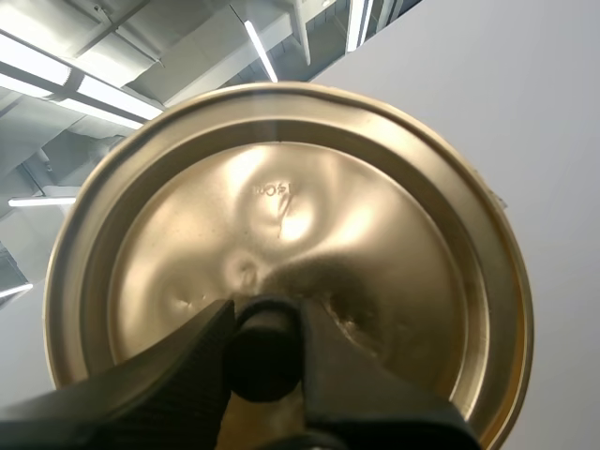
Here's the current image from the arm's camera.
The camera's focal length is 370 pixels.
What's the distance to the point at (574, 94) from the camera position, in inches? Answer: 18.3 in.
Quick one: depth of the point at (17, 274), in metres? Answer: 2.698 m.
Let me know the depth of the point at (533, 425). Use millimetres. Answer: 391 mm.
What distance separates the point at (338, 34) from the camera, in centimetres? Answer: 359.7 cm.
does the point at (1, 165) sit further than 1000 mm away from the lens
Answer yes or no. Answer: Yes.
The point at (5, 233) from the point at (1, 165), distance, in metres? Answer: 0.590 m.
